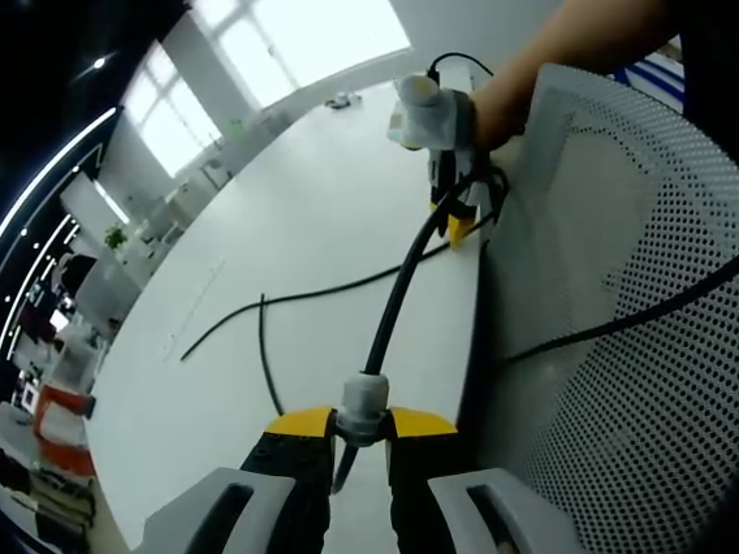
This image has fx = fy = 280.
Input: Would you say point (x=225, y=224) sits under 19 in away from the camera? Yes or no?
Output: No
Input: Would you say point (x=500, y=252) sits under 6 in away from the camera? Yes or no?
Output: No
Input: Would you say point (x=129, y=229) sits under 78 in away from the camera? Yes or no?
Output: No
